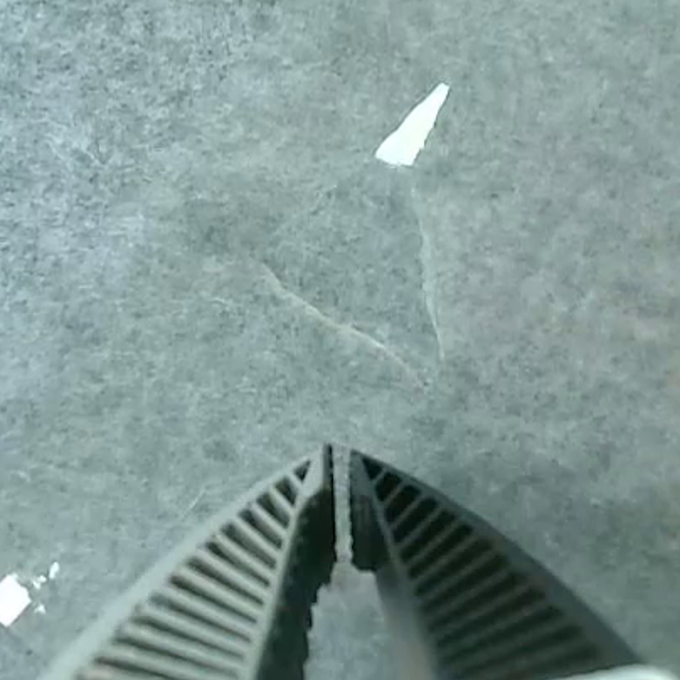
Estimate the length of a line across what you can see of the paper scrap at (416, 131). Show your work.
Physical size ≈ 2.3 cm
Edge pixels: (387, 164), (449, 95)
Size in the image = √((449 − 387)² + (164 − 95)²) = 93 px
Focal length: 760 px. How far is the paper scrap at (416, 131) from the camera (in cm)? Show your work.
Distance from the camera = focal length × physical size / size in the image = 760 × 2.3 / 93 = 18.8 cm
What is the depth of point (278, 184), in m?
0.18
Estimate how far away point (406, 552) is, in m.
0.11
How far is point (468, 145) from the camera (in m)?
0.18
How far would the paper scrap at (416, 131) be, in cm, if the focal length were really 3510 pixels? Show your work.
Distance from the camera = focal length × physical size / size in the image = 3510 × 2.3 / 93 = 86.8 cm
